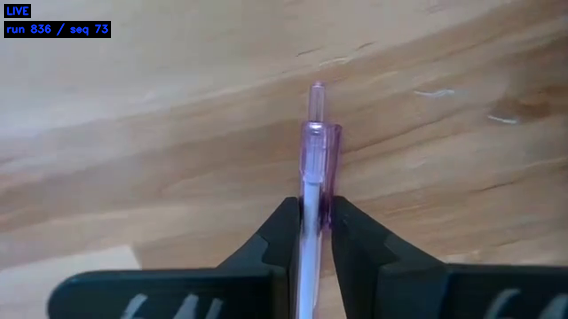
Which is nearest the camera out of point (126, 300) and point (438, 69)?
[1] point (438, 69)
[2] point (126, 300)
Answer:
[2]
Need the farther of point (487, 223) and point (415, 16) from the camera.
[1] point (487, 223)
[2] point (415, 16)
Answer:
[1]
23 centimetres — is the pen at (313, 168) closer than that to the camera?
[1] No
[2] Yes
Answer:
[2]
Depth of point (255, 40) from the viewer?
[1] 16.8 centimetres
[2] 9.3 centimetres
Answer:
[2]
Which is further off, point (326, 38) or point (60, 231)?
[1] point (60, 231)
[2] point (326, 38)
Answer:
[1]
